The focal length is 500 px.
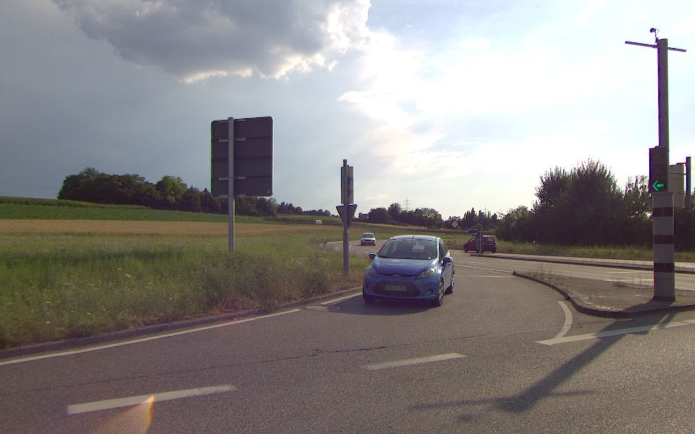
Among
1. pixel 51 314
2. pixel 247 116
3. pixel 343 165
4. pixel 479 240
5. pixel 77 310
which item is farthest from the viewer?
pixel 479 240

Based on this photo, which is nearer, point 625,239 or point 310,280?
point 310,280

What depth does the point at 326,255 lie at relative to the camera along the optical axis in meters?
17.9

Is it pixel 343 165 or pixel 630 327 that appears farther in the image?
pixel 343 165

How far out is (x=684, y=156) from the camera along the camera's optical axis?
44.3ft

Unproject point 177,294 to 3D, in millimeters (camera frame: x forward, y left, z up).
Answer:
(8755, 3038, -1332)

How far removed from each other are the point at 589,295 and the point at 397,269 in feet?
14.4

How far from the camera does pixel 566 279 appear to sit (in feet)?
48.7

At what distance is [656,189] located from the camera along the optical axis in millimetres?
11424

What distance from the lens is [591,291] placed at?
1198 cm

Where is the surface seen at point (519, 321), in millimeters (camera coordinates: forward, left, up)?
(8456, -2896, -1705)

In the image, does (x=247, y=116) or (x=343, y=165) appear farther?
(x=247, y=116)

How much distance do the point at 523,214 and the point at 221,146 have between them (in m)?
53.7

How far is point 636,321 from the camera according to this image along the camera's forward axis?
8654 millimetres

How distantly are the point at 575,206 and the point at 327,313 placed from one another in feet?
164

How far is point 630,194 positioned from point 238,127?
46.3 meters

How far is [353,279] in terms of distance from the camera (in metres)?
14.1

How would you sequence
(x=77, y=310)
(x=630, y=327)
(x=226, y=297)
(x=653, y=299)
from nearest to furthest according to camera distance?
(x=77, y=310) → (x=630, y=327) → (x=226, y=297) → (x=653, y=299)

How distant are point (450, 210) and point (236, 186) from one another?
4767cm

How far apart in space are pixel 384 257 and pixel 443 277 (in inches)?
55.2

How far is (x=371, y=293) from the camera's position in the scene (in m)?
11.1

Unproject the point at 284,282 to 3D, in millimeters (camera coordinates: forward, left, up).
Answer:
(10414, 1339, -1321)

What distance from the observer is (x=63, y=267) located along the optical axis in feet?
33.6
